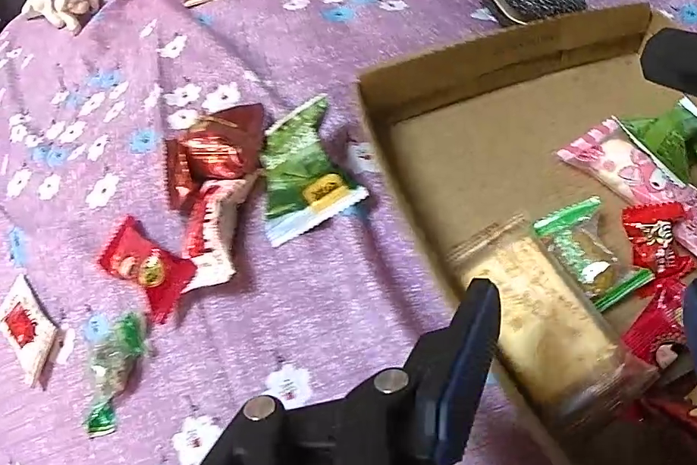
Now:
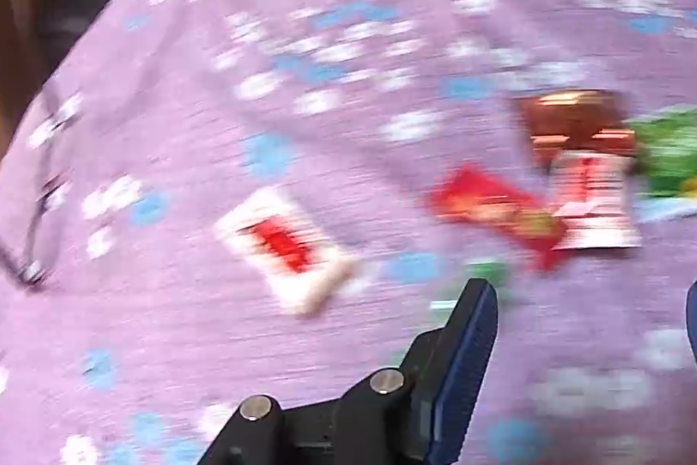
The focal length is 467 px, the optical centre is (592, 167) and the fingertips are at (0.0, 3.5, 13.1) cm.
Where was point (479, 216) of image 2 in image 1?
[122, 273]
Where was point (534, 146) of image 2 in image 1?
[172, 188]
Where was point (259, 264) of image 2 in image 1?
[14, 346]
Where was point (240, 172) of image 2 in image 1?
[7, 267]
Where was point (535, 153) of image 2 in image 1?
[173, 195]
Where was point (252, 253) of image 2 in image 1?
[13, 337]
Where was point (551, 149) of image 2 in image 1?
[181, 188]
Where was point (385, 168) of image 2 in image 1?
[81, 238]
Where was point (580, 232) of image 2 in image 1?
[196, 272]
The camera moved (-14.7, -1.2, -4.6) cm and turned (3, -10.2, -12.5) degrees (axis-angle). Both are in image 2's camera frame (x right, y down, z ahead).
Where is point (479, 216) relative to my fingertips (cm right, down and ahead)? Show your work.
Same point in image 1: (122, 273)
Lens distortion: too large to triangulate
Depth ≈ 20.8 cm
Right of the camera ≈ -5.2 cm
Down from the camera ≈ 2.2 cm
From the fingertips = (right, down, depth) - fingertips = (-5.2, 2.2, 20.8) - (0.0, 3.5, 13.1) = (-5.2, -1.3, 7.7) cm
Is that point where the fingertips would close? no
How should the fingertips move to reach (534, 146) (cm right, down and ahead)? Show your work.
Same point in image 1: (172, 188)
Lens distortion: too large to triangulate
Depth ≈ 24.5 cm
Right of the camera = (x - centre x) · depth / focal length = (534 - 592) · 24.5 / 467 = -3.0 cm
Down from the camera = (y - centre y) · depth / focal length = (146 - 167) · 24.5 / 467 = -1.1 cm
From the fingertips = (right, down, depth) - fingertips = (-3.0, -1.1, 24.5) - (0.0, 3.5, 13.1) = (-3.0, -4.6, 11.4) cm
Is that point where the fingertips would close? no
